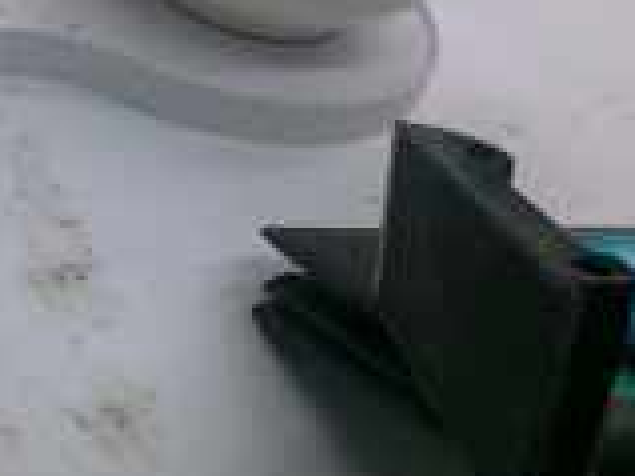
Between point column 313, row 410 and point column 161, row 54, the one lying at greater depth is point column 161, row 54.
Looking through the camera, point column 281, row 330 is about 207 mm away.
Of point column 169, row 54 and point column 301, row 314, the camera is farther from point column 169, row 54.
In this image, the depth of point column 125, row 434 is roughly 168 mm.
The z-distance from the camera to point column 41, row 26 is 235 mm.
